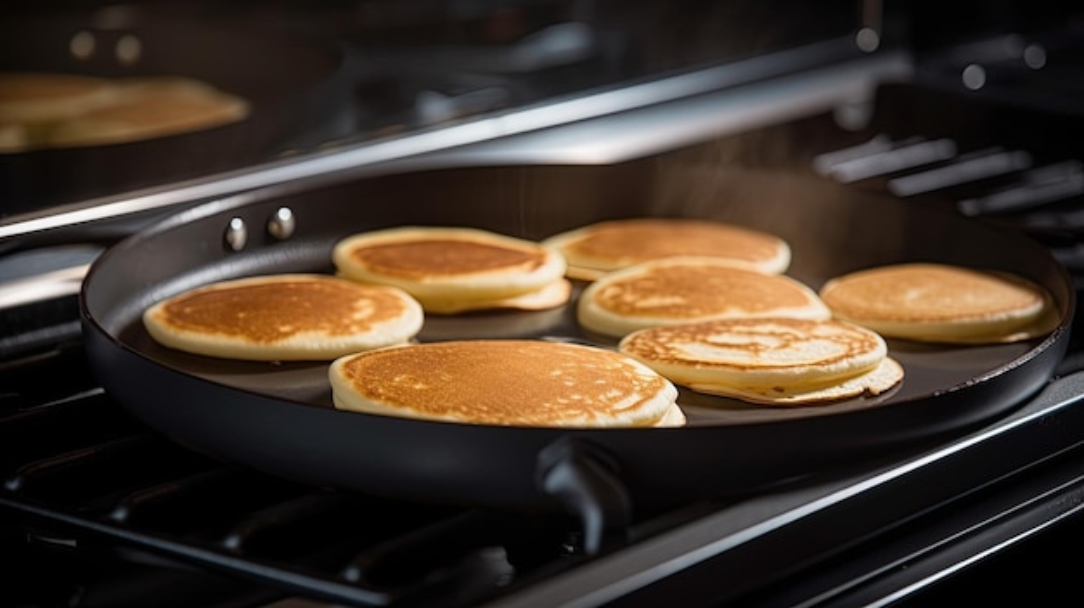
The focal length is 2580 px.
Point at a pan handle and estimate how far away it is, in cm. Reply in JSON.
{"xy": [584, 487], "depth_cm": 72.1}
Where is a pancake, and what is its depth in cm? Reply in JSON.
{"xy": [506, 385], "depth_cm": 82.0}
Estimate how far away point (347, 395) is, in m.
0.819
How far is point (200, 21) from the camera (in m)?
1.021
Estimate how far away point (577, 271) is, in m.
0.998
